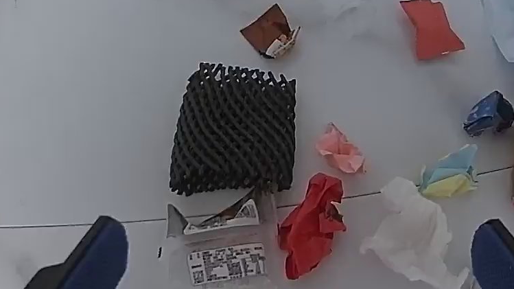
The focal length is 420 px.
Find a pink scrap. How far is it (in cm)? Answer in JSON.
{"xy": [340, 148], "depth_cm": 37.9}
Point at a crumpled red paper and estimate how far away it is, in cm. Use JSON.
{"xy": [311, 223], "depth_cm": 31.5}
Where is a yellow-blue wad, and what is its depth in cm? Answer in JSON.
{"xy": [450, 178], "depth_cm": 35.5}
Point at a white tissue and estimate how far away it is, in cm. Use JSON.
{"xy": [414, 237], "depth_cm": 33.9}
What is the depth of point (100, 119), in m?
0.415
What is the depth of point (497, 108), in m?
0.383
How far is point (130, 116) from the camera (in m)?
0.417
